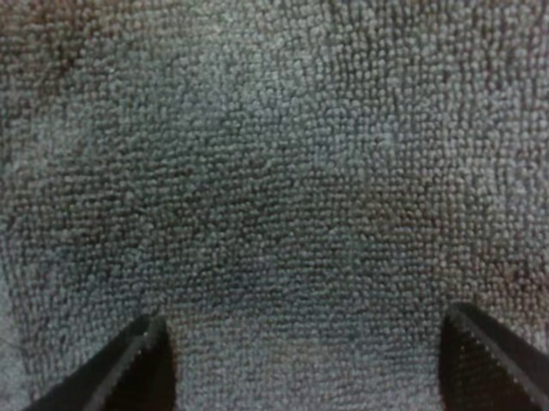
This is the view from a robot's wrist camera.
Along the camera's viewing axis, the point at (528, 185) is 13 centimeters out.
The distance of the point at (51, 73) from the point at (424, 173) is about 9 centimeters.
From the lens, the point at (532, 43) is about 12 centimeters away.
The depth of the point at (425, 379) is 14 centimeters.
The camera is separated from the point at (51, 73) by 12 centimeters.
The z-distance from the camera to the point at (424, 173) is 13 centimeters.
The range from the camera to the point at (512, 67) is 12 centimeters.
The point at (425, 379) lies at a distance from the point at (528, 185) of about 6 centimeters.
